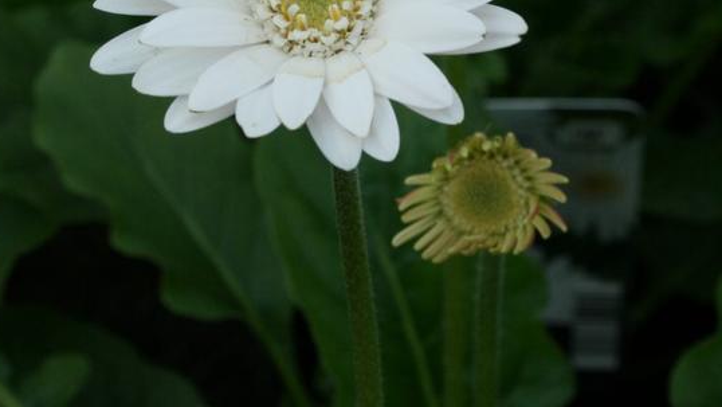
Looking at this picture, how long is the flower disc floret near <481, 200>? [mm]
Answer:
33 millimetres.
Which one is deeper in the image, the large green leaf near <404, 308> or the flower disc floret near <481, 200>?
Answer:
The large green leaf.
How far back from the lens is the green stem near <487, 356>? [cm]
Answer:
49.0 centimetres.
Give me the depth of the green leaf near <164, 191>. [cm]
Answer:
61.4 centimetres.
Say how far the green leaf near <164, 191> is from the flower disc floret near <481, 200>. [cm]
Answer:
20.1 centimetres.
